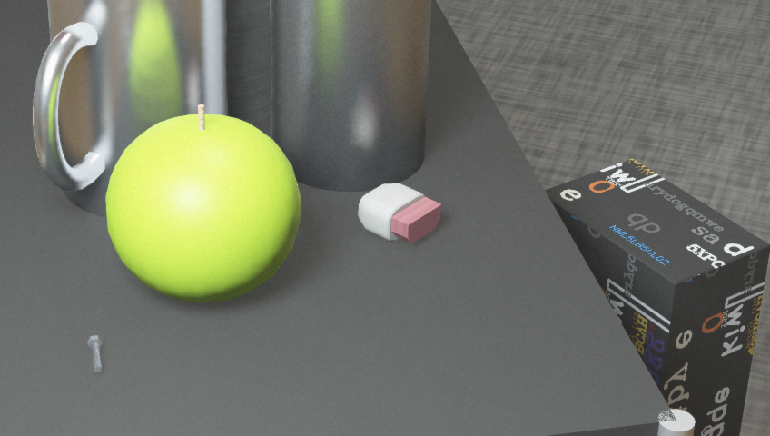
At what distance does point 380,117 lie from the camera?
800 mm

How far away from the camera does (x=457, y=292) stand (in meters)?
0.751

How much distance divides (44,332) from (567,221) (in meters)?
0.282

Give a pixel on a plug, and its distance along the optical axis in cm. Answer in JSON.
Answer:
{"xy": [399, 213], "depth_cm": 77.6}

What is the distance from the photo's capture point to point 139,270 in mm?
715

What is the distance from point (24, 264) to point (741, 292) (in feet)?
1.102

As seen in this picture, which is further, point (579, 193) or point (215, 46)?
point (579, 193)

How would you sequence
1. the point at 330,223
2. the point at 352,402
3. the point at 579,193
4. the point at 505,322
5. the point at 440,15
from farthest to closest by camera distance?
the point at 440,15 > the point at 579,193 > the point at 330,223 > the point at 505,322 > the point at 352,402

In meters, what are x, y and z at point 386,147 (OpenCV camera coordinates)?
(0.001, -0.031, 0.810)

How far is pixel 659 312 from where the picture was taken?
850 mm

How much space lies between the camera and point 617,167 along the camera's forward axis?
0.922m

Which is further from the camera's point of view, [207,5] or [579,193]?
[579,193]

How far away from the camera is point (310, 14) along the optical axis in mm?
776

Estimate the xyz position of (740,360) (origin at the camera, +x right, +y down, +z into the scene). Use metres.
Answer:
(0.173, 0.069, 0.894)

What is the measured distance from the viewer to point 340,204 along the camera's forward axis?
807mm

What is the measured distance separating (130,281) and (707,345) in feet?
0.939

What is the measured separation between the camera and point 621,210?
887 mm

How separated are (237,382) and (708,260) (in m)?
0.262
